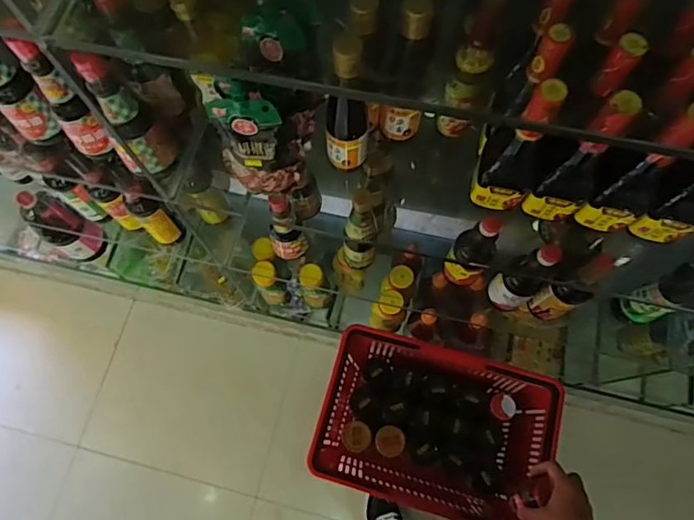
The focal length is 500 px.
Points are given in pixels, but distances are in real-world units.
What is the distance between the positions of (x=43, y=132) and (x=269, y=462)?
126.1 cm

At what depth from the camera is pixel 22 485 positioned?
162.9cm

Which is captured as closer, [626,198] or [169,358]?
[626,198]

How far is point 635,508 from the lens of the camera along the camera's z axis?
2.101 meters

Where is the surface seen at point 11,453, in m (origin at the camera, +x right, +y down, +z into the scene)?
(-1.157, 0.670, 1.663)

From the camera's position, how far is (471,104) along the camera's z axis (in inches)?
25.38

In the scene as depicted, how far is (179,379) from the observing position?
1.723 metres

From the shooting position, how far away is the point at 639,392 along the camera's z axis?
4.775ft

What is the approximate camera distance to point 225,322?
69.16 inches

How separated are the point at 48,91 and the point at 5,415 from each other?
157.9 cm

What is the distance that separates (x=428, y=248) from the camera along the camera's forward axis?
1.361 meters

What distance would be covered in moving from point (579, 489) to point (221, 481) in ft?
3.904

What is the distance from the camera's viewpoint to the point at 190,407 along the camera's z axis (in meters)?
1.692

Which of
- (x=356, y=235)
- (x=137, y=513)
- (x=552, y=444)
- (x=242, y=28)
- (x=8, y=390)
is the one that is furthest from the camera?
(x=8, y=390)

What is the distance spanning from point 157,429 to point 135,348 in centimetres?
29.9

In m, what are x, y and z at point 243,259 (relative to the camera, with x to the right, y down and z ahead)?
(-0.299, -0.001, 1.415)

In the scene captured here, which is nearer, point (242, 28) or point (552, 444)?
point (242, 28)

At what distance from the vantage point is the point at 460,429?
3.623ft

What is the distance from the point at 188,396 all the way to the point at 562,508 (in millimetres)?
1293

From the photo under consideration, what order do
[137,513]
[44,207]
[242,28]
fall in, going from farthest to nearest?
[137,513] → [44,207] → [242,28]

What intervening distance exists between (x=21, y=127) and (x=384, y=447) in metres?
0.907

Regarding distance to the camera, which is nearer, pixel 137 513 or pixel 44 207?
pixel 44 207

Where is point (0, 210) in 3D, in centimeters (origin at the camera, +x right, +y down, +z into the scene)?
(-108.1, -15.5, 150.8)
